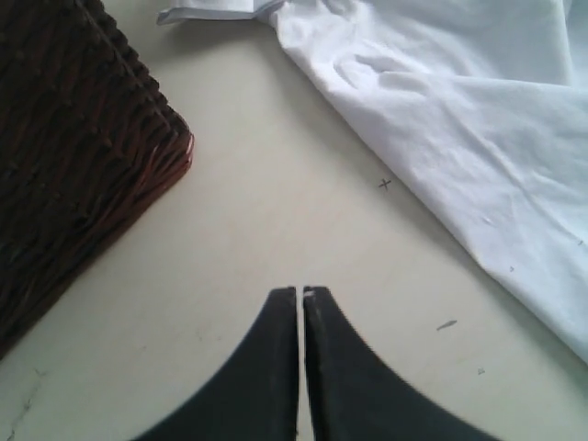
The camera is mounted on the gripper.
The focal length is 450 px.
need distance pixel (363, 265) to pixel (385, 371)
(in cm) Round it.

About 24 centimetres.

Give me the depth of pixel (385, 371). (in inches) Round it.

About 3 inches.

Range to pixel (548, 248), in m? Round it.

About 0.29 metres.

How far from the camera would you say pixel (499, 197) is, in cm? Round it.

About 30 centimetres.

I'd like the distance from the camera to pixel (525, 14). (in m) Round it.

About 0.35 metres.

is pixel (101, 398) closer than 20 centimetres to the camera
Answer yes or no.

No.

